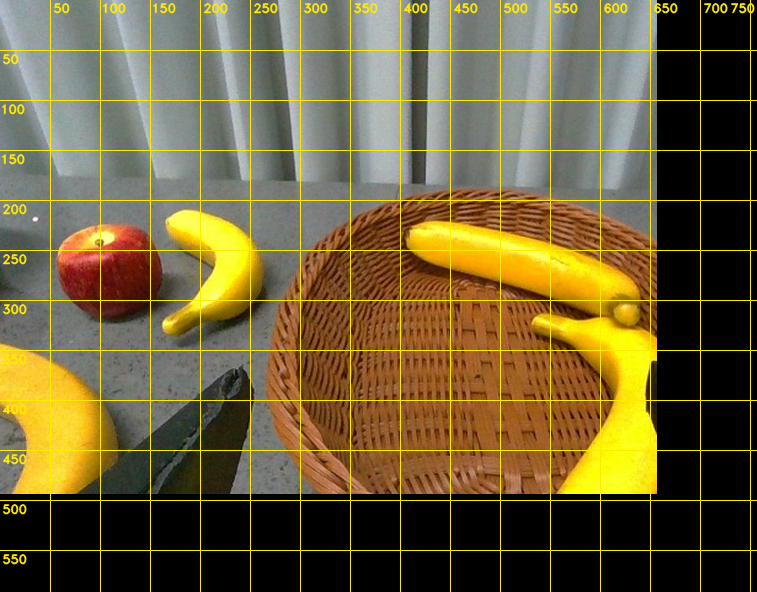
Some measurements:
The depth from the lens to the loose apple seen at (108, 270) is 35.7 cm.
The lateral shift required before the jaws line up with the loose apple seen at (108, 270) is 21.8 cm to the left.
